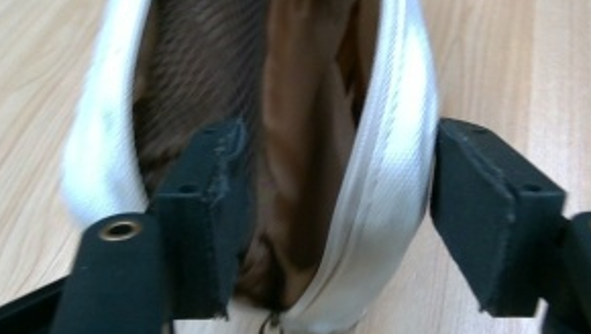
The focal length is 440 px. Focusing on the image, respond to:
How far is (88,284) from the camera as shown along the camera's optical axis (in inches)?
2.52

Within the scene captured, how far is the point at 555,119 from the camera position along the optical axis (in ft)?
0.673

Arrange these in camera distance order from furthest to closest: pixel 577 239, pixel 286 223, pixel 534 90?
pixel 534 90 → pixel 286 223 → pixel 577 239

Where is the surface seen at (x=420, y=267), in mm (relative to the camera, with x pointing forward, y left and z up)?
(176, -50, -41)

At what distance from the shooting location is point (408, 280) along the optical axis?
0.174m

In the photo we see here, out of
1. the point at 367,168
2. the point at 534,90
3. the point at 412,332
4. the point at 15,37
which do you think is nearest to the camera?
the point at 367,168

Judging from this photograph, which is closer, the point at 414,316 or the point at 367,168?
the point at 367,168

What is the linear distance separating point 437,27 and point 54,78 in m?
0.221

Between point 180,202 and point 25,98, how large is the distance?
0.736ft

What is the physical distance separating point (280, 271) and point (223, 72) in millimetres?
58

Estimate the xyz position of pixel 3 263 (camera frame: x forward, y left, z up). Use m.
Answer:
(0.200, 0.130, -0.043)

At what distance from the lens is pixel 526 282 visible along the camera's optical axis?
78 mm

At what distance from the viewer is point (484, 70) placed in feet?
0.738

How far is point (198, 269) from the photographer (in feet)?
0.264

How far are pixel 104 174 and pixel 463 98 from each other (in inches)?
6.99

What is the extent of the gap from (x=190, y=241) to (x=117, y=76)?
4.4 cm

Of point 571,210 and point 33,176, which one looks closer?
point 571,210

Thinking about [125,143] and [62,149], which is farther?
[62,149]

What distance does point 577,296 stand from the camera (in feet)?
0.217

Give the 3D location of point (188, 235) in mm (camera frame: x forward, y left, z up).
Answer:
(79, 19, -12)

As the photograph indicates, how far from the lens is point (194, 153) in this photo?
9.1cm

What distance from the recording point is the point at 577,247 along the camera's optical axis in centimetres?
6.7

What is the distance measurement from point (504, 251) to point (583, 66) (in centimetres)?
19.3
